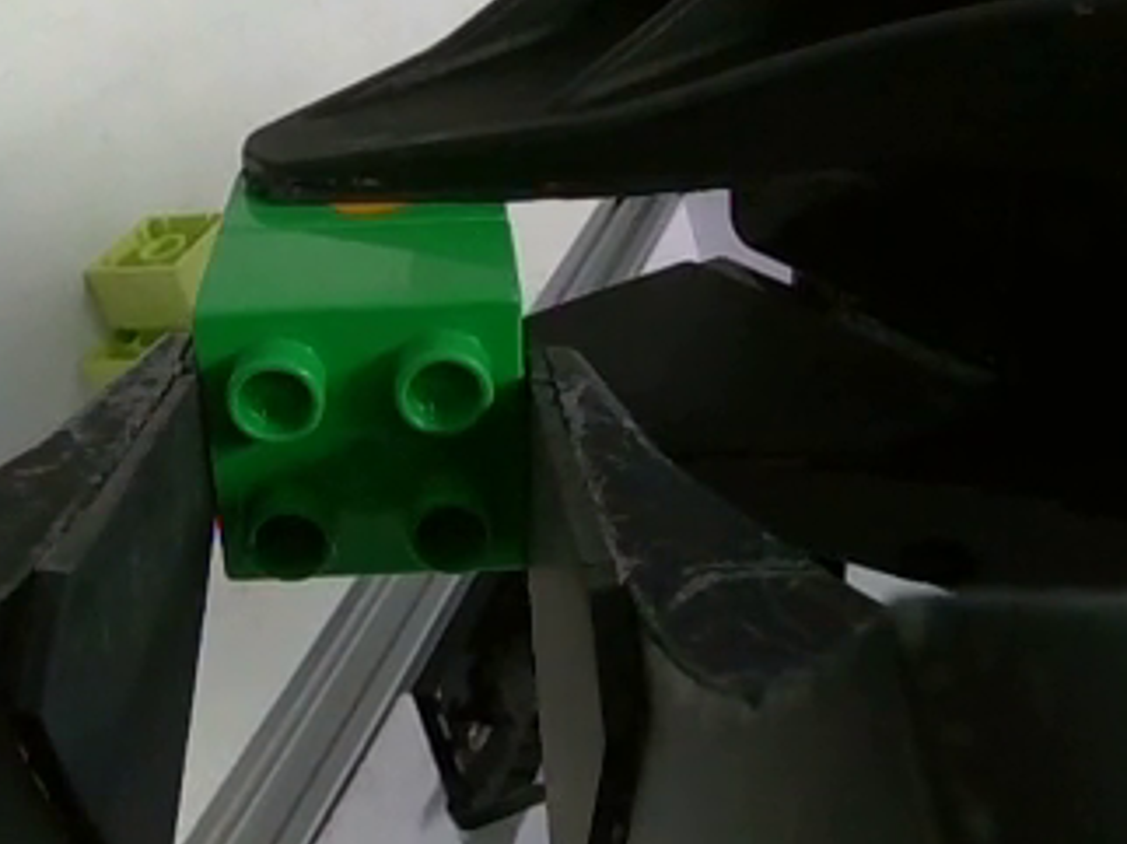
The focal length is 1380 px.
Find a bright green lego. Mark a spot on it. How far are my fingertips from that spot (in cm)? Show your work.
Where the fingertips would meet: at (372, 374), depth: about 14.9 cm
Bright green lego: at (358, 330), depth: about 13.3 cm
Ahead = object depth - fingertip depth = 13.3 - 14.9 = -1.6 cm
Right of the fingertips: about -0.1 cm
Down from the fingertips: about -0.6 cm
Total distance = sqrt(ahead^2 + right^2 + down^2) = sqrt((-1.6)^2 + (-0.1)^2 + (-0.6)^2) = 1.7 cm
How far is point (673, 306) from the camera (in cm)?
19.5
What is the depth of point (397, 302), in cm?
13.3
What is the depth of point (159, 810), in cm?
11.5
